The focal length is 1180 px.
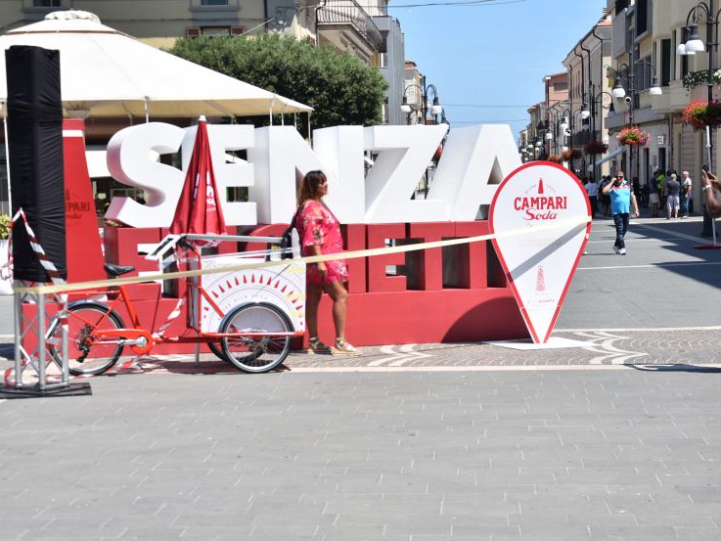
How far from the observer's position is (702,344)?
1044cm

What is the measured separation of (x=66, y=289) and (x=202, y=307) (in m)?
1.23

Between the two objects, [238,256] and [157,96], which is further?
[157,96]

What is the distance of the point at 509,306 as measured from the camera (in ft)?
36.3

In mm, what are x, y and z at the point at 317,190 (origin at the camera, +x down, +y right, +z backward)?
(-683, -367, -10024)

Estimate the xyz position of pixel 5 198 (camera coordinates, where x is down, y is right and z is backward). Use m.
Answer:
(-1.37, -6.72, -22.36)

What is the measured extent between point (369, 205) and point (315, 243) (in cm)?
139

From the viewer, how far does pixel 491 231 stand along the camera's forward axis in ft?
35.3

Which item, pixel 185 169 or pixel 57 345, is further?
pixel 185 169

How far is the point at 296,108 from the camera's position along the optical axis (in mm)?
21652

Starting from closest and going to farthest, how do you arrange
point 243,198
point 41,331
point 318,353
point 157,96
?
1. point 41,331
2. point 318,353
3. point 157,96
4. point 243,198

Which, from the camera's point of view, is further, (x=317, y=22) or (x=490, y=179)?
(x=317, y=22)

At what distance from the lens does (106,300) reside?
9668 millimetres

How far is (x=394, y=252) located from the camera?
34.5ft

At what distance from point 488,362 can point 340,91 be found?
1366 inches

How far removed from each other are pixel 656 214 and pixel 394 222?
107 feet

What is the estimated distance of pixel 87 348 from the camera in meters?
9.28

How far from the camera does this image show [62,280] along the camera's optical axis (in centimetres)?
860

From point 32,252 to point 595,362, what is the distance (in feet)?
14.7

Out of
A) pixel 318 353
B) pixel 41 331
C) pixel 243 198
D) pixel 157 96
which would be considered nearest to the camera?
pixel 41 331

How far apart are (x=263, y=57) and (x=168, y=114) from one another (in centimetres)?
1839

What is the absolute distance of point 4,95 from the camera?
16.6 metres

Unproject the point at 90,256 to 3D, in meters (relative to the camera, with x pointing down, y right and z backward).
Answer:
(-0.12, -2.29, -9.99)
